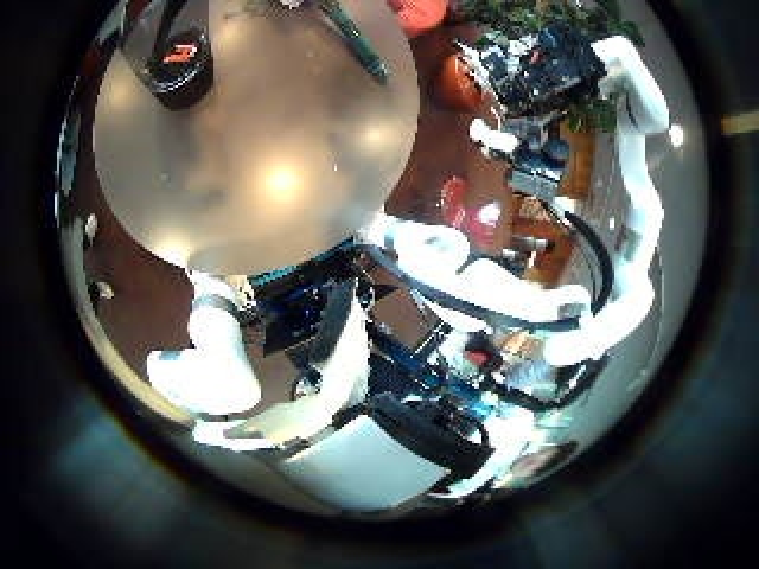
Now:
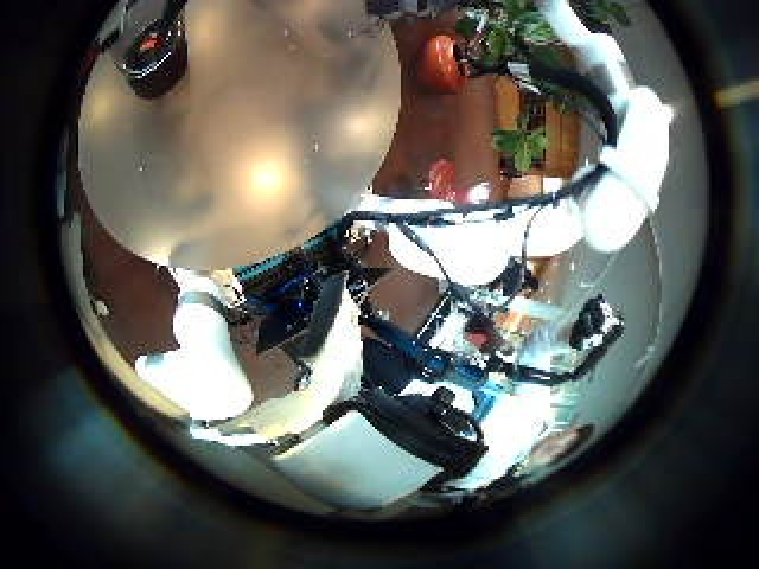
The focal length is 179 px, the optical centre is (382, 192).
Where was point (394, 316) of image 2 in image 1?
[397, 330]
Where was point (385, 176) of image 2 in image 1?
[399, 192]
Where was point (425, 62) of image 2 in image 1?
[443, 79]
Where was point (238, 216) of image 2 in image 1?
[256, 228]
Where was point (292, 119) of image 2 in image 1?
[314, 139]
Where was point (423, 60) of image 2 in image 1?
[441, 77]
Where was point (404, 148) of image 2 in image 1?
[419, 164]
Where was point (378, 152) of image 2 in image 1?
[394, 173]
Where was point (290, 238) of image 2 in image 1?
[304, 252]
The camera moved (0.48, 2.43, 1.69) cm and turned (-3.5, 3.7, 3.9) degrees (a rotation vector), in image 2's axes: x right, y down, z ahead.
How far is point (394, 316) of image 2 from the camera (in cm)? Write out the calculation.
In image 1: (397, 330)
Lens distortion: too large to triangulate
Estimated depth ≈ 206.5 cm
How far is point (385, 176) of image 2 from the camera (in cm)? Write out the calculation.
In image 1: (399, 192)
Lens distortion: small
Without the rotation = (399, 192) rotated by (3.5, -3.7, -3.9) degrees = (387, 180)
Disparity in y = 180 − 176 = 4 px, too small to triangulate
Estimated depth ≈ 164.0 cm
